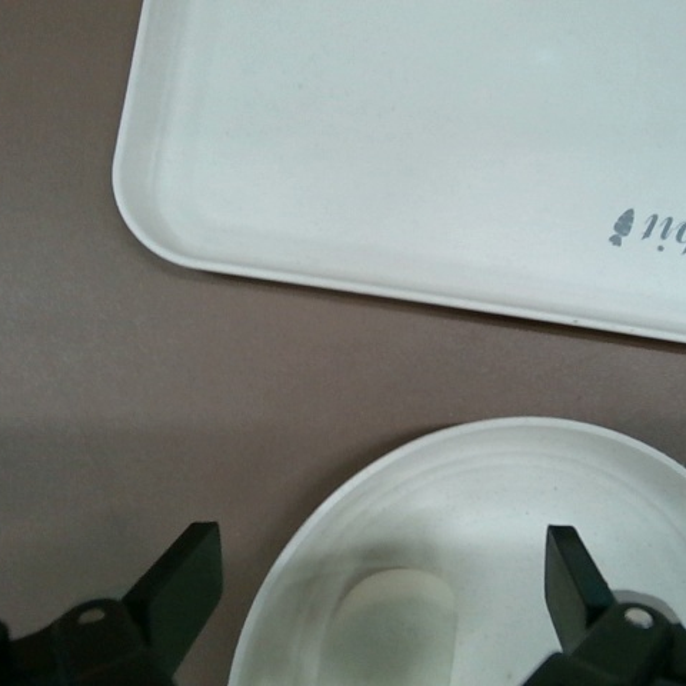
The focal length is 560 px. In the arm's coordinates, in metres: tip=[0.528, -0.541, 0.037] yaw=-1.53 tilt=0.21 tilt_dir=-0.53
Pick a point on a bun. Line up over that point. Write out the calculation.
Bun: at (392, 628)
Going straight down, the gripper lands at: (378, 535)
Offset right in the picture ≈ 0.004 m
Offset up in the picture ≈ -0.026 m
Picture right, in the arm's axes = (cos(yaw), sin(yaw)) = (cos(-1.53), sin(-1.53)) = (0.041, -0.999)
Picture up, in the arm's axes = (-sin(yaw), cos(yaw)) = (0.999, 0.041)
Move = offset right * picture right + offset up * picture up = 0.004 * (0.041, -0.999) + (-0.026) * (0.999, 0.041) = (-0.026, -0.005) m
New position = tip + move = (0.528, -0.541) + (-0.026, -0.005) = (0.502, -0.546) m
Distance to move = sqrt((-0.026)^2 + (-0.005)^2) = 0.026 m
Already lined up (within 0.02 m)? 0.026 >= 0.02, so no
